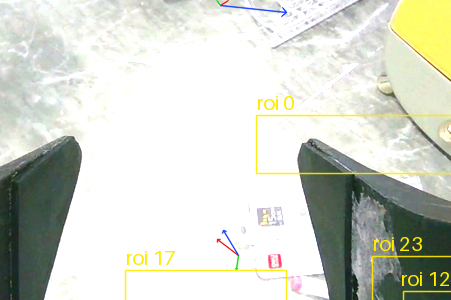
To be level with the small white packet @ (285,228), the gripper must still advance 5.8 centimetres.
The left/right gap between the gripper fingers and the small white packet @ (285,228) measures 8.3 centimetres to the right.
